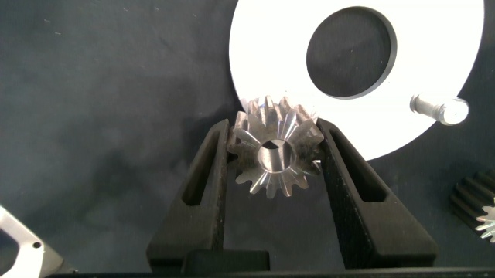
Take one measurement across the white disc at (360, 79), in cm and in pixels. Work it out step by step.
Real size ≈ 13.2 cm
Edge pixels: (233, 79), (465, 79)
Size in pixels = 465 - 233 = 232 px
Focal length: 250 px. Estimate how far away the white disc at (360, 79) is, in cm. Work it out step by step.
Distance from the camera = focal length × real size / size in pixels = 250 × 13.2 / 232 = 14.2 cm
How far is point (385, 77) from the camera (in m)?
0.14
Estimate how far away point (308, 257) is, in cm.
20.6
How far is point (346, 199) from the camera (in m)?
0.08
